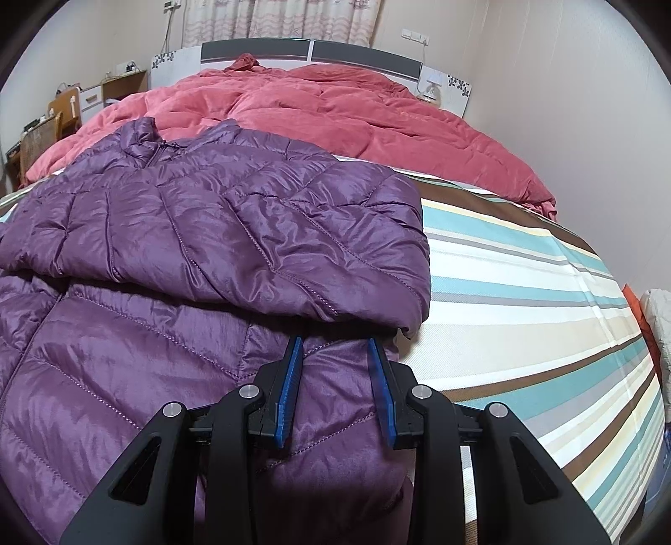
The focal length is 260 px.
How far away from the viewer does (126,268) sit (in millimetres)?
101

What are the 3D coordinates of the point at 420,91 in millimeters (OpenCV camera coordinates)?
(723, -1621, 1672)

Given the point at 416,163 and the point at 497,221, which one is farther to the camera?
the point at 416,163

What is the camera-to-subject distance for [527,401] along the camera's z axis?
128mm

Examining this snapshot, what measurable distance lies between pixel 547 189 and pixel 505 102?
1.440 meters

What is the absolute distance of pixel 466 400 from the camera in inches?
4.99

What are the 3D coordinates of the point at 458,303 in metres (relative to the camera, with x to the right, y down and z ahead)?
(0.092, 0.017, 0.178)

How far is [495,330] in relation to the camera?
16.7 cm

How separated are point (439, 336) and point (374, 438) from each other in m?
0.088

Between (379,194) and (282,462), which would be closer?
(282,462)

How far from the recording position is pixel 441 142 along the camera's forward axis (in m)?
0.616

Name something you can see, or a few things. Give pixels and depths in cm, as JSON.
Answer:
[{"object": "pink comforter", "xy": [336, 109], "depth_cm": 55.8}, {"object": "purple quilted puffer jacket", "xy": [201, 235], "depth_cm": 12.2}, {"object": "striped bed sheet", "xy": [524, 294], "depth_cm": 20.4}]

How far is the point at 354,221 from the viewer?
0.512 feet

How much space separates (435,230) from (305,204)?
0.138 meters

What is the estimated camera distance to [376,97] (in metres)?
0.757

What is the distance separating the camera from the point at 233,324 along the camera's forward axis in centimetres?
11.9

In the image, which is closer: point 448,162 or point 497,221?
point 497,221

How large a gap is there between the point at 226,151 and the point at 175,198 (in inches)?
4.65
